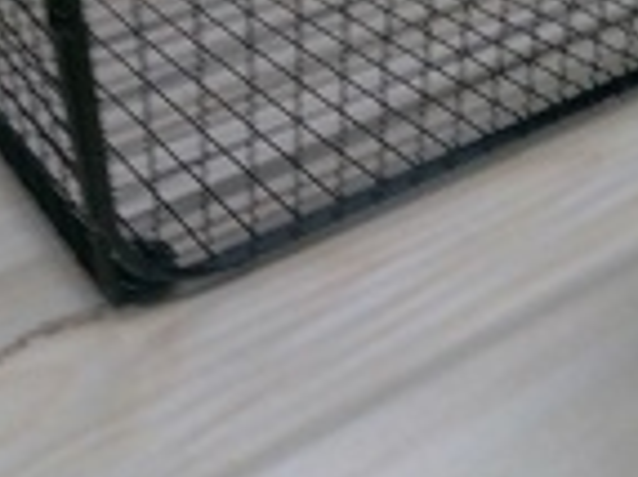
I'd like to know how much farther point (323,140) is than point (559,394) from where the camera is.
6.6cm
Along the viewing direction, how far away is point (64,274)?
24.8cm
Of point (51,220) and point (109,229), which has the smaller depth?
Point (109,229)
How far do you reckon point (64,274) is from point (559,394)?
12.3cm
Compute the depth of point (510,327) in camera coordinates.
23.9cm
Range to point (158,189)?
27.2cm
